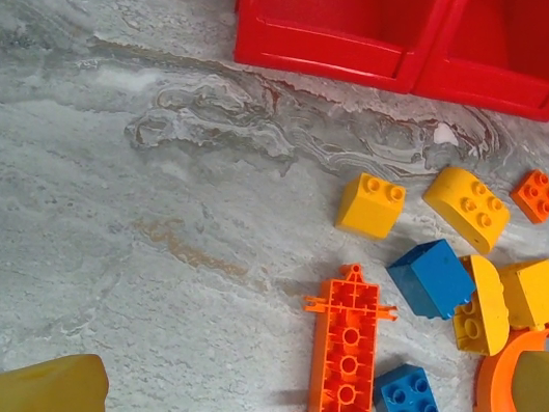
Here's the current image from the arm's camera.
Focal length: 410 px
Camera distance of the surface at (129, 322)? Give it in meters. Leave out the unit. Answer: 0.229
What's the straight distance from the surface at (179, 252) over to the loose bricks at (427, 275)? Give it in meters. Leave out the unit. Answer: 0.150
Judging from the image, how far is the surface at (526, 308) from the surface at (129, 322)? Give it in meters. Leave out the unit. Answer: 0.248
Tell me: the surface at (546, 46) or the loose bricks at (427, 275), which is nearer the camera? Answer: loose bricks at (427, 275)
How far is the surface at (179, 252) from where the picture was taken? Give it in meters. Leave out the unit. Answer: 0.244
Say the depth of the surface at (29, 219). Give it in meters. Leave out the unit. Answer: 0.231
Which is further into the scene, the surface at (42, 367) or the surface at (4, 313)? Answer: surface at (4, 313)
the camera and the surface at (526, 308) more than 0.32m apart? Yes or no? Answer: no
